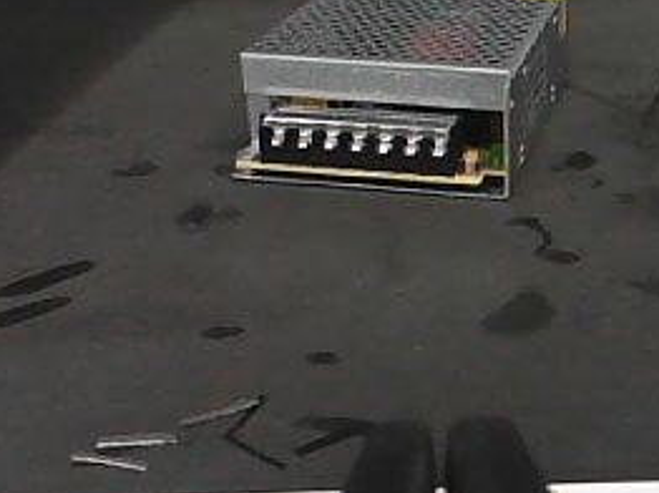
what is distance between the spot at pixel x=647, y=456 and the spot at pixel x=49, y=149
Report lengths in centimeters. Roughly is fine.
Somewhere around 28 cm.
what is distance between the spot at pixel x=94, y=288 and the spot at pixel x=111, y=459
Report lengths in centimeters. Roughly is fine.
Somewhere around 9 cm.
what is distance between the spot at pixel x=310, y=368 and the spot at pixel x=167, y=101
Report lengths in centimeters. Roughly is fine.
Somewhere around 22 cm.
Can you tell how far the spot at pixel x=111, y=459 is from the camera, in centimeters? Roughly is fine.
It's 30 cm away.
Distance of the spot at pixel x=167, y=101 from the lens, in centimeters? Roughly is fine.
Roughly 52 cm from the viewpoint.
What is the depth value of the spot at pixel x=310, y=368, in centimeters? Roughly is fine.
The depth is 32 cm.
